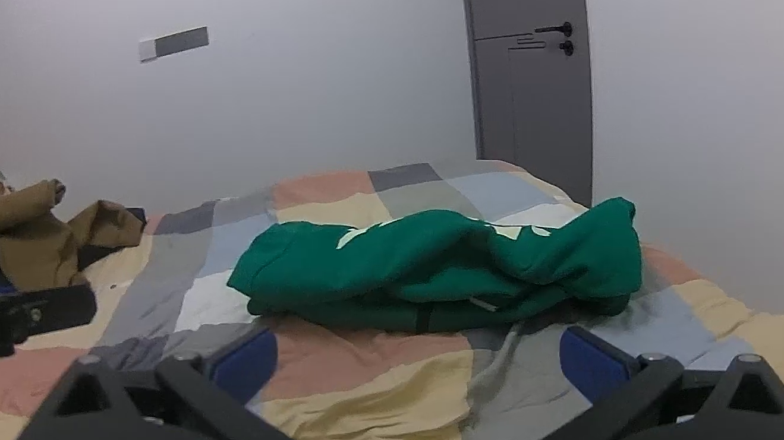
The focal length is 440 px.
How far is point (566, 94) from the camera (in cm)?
146.7
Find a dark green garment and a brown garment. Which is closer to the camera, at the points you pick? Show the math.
Dark green garment: at (427, 271), depth ≈ 47.5 cm
Brown garment: at (37, 247), depth ≈ 67.1 cm
Depths: 47.5 < 67.1
Closer to the camera: dark green garment
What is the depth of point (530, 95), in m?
1.698
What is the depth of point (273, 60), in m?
1.897
